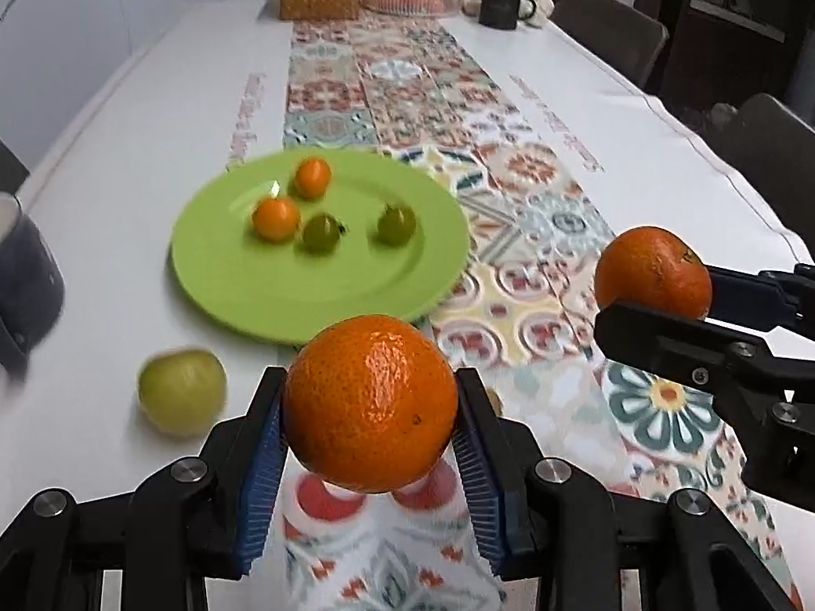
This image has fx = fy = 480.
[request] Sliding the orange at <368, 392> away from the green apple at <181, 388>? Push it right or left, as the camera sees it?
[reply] right
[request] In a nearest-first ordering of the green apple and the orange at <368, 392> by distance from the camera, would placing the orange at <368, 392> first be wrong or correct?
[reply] correct
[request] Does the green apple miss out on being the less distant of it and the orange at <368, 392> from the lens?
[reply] yes
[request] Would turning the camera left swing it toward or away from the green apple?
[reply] toward
